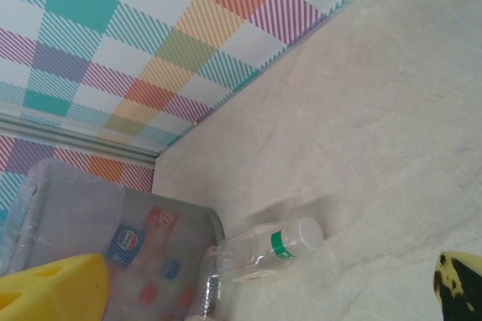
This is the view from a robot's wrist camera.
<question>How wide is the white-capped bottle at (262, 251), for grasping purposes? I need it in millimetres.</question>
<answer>Around 63 mm.</answer>
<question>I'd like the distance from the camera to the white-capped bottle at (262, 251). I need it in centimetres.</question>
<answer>Around 40.0 cm.</answer>
